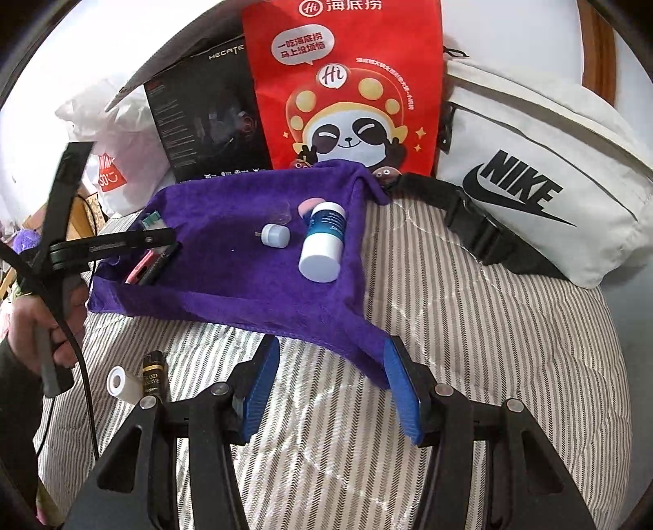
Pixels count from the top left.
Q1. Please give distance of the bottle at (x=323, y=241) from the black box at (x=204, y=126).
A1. 0.293 m.

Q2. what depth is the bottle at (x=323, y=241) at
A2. 0.205 m.

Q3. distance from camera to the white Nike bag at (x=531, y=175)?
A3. 0.180 m.

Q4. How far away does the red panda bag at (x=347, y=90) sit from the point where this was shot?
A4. 0.232 m.

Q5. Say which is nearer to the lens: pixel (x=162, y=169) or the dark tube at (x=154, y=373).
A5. The dark tube at (x=154, y=373).

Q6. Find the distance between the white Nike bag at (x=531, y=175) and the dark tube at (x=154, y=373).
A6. 0.403 m.

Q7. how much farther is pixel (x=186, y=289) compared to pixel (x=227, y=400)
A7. 0.160 m.

